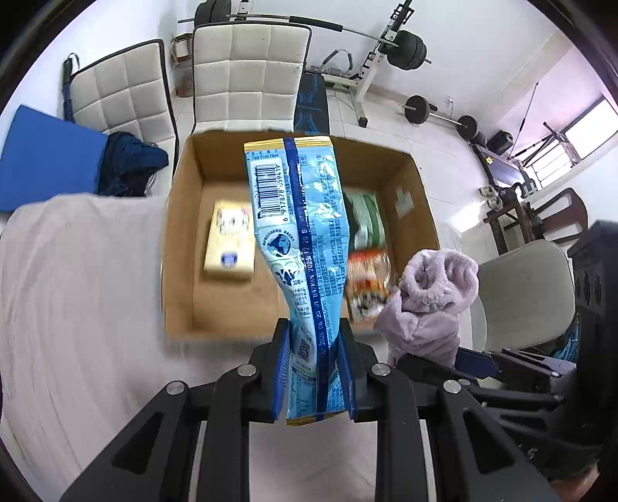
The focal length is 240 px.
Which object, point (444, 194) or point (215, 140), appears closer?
point (215, 140)

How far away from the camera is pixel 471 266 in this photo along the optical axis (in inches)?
4.42

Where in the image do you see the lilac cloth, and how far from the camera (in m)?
[433,301], 0.112 m

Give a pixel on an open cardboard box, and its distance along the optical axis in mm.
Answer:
(180, 238), 250 mm

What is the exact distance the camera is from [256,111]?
2.405 feet

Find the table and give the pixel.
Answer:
[77, 309]

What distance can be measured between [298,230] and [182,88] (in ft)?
6.182

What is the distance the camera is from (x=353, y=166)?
1.126 feet

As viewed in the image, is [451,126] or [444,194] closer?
[444,194]

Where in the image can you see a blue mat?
[42,155]

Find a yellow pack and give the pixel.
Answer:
(227, 238)

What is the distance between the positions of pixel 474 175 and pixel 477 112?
0.809m

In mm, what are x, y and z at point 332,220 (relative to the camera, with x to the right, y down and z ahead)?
(10, -19, 104)

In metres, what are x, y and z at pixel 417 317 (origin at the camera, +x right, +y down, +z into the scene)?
(0.058, 0.030, 0.118)

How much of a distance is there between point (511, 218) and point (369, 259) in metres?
2.143

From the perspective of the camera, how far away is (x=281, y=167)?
101 mm

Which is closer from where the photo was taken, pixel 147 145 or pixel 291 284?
pixel 291 284

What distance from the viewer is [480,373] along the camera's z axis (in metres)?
0.120

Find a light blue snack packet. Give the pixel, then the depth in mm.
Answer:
(298,238), 101 mm

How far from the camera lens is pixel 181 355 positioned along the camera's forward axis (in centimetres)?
26.7

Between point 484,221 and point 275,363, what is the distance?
6.905 ft

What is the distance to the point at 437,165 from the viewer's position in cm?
158.3

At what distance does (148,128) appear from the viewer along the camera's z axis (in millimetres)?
586
